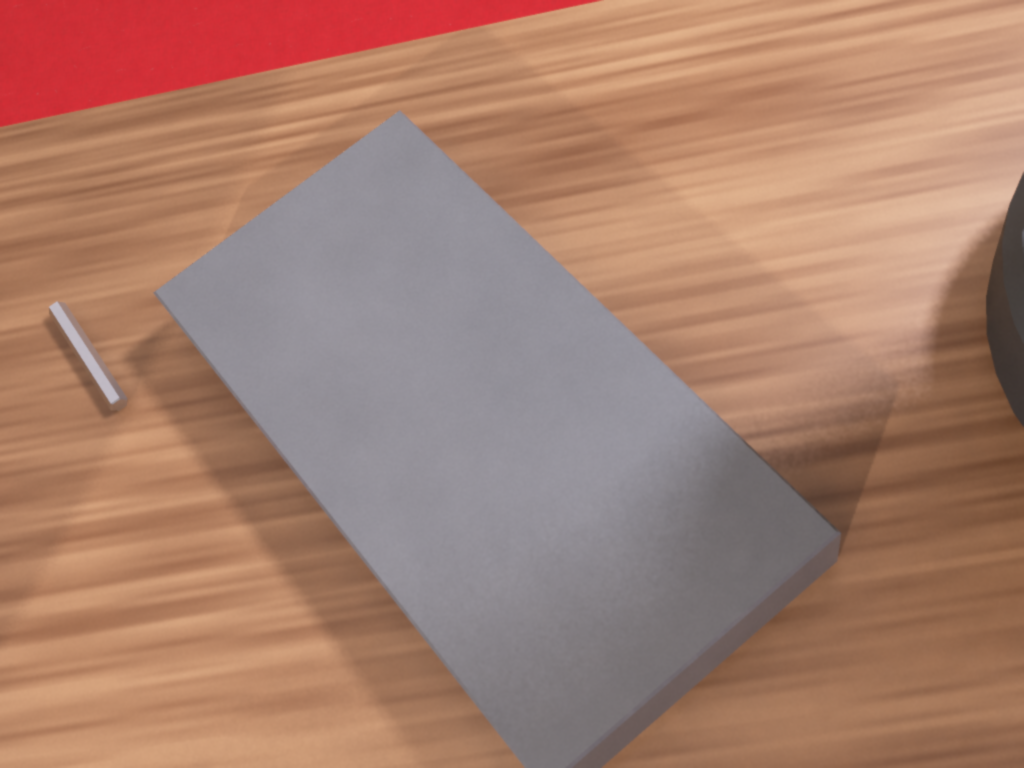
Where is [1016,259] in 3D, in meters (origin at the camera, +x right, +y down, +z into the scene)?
(0.123, -0.030, 0.306)

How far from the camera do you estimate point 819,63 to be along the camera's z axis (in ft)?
1.265

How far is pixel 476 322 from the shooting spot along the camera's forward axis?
1.113 feet

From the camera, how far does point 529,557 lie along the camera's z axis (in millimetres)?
306

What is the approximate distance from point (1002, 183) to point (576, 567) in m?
0.168

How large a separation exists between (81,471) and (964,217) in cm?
26.4

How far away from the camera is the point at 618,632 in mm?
294

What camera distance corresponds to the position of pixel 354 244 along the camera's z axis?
359 millimetres

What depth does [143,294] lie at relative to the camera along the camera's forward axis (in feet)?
1.287

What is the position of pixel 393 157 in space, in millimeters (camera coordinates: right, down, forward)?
(-35, -67, 370)

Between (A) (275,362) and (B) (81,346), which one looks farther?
(B) (81,346)

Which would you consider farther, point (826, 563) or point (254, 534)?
point (254, 534)

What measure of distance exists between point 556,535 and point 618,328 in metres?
0.059

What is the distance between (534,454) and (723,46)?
0.520 ft

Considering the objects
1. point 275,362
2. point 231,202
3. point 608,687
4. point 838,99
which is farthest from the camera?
point 231,202

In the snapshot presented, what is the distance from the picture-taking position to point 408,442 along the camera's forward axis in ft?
1.071

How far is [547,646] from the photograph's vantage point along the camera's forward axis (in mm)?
295
